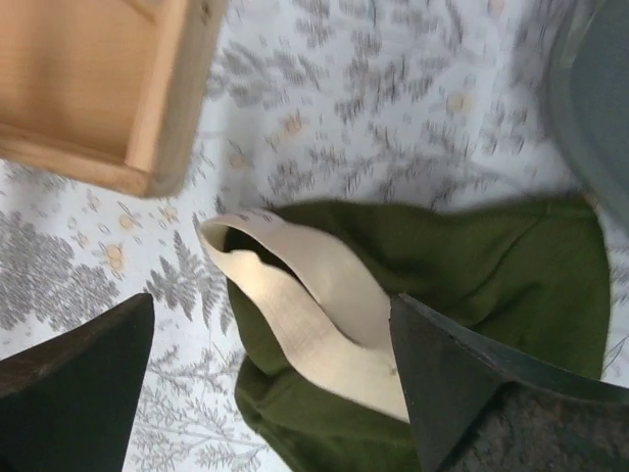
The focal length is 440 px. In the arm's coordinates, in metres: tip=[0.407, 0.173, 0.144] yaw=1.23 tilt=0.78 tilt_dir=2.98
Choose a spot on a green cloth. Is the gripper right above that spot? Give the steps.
Green cloth: pixel (505, 266)
Going straight down, the gripper lands at: (304, 260)
Offset right in the picture: about 0.113 m
Offset up in the picture: about -0.004 m
Picture right, in the arm's axes = (cos(yaw), sin(yaw)) = (cos(1.23), sin(1.23)) = (0.334, 0.942)
Picture up, in the arm's axes = (-sin(yaw), cos(yaw)) = (-0.942, 0.334)
Move = offset right * picture right + offset up * picture up = 0.113 * (0.334, 0.942) + (-0.004) * (-0.942, 0.334) = (0.042, 0.105) m
Goal = tip + move = (0.407, 0.173) + (0.042, 0.105) = (0.449, 0.278) m
Length of the move = sqrt(0.042^2 + 0.105^2) = 0.113 m
Lined up (within 0.02 m)? 0.113 >= 0.02, so no
